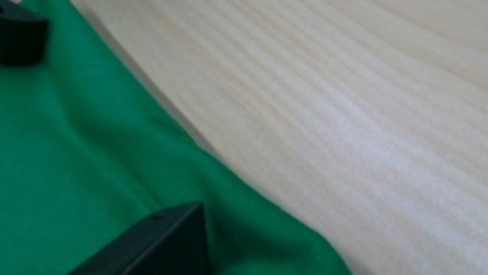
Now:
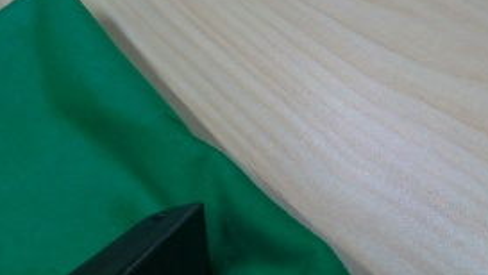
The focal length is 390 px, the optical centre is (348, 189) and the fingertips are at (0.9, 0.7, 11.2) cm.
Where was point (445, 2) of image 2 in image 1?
out of view
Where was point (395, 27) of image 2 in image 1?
[424, 4]
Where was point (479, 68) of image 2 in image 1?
out of view
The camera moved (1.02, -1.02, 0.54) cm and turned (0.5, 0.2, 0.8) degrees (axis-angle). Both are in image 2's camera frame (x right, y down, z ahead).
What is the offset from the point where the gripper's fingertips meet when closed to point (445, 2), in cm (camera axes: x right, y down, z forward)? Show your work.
Match in image 1: out of view, so can't triangulate
Estimated depth ~ 15.4 cm
Right of the camera = (x - centre x) * depth / focal length = (445 - 348) * 15.4 / 390 = 3.8 cm
Down from the camera = (y - centre y) * depth / focal length = (2 - 189) * 15.4 / 390 = -7.4 cm
From the fingertips = (right, down, depth) - fingertips = (3.8, -7.4, 15.4) - (0.9, 0.7, 11.2) = (2.9, -8.1, 4.2) cm
Between the fingers? no
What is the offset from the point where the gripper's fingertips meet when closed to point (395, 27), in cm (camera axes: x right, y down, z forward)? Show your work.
Match in image 1: (424, 4)
Lens distortion: small
Corrected for the turn = (424, 4) rotated by (-0.5, -0.2, -0.8) degrees = (420, 7)
Disparity in x = 420 - 395 = 25 px
Pixels from centre = 420 - 348 = 72 px
Depth = (focal length * move right - pixels from centre * move ahead) / disparity = (390 * 1.02 - 72 * 0.54) / 25 = (397.8 - 38.88) / 25 = 358.92 / 25 = 14.4 cm
Right of the camera = (x - centre x) * depth / focal length = (395 - 348) * 14.4 / 390 = 1.7 cm
Down from the camera = (y - centre y) * depth / focal length = (27 - 189) * 14.4 / 390 = -6.0 cm
From the fingertips = (right, down, depth) - fingertips = (1.7, -6.0, 14.4) - (0.9, 0.7, 11.2) = (0.8, -6.7, 3.2) cm
Between the fingers? no
